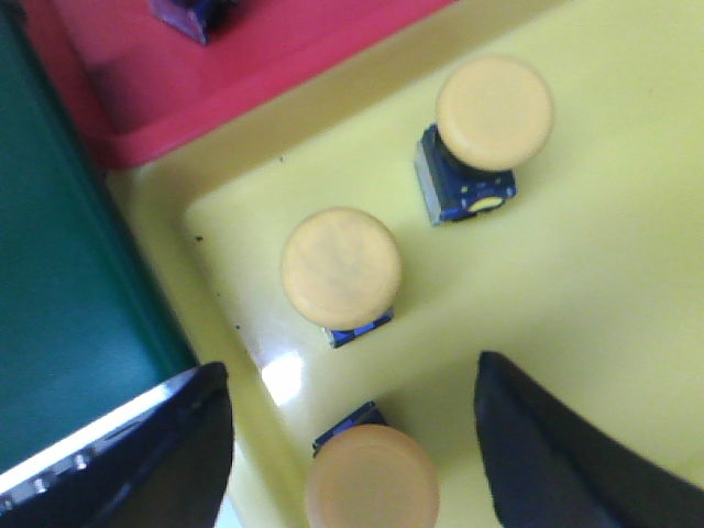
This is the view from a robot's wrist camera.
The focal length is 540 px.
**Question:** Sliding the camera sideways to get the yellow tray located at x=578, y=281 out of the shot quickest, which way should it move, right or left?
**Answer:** left

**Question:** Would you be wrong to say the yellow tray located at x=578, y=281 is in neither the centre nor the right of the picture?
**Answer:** yes

